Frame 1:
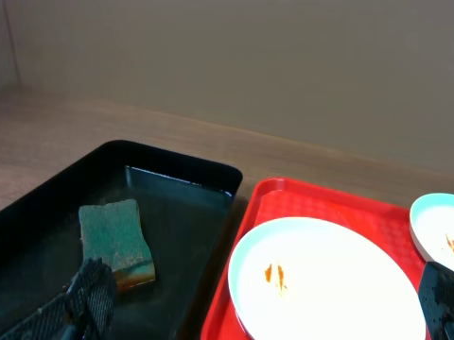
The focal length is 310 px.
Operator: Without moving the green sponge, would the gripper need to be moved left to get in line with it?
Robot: Yes.
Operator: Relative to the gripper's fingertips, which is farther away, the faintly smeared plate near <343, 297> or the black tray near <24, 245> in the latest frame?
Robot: The black tray.
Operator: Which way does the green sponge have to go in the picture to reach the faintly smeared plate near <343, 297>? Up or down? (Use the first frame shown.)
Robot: Down.
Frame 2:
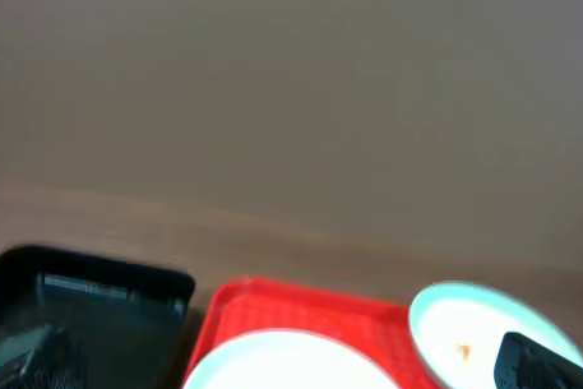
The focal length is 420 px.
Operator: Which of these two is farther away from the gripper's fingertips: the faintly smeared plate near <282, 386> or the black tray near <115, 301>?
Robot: The black tray.
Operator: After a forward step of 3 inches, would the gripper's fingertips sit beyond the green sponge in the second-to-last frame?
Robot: No.
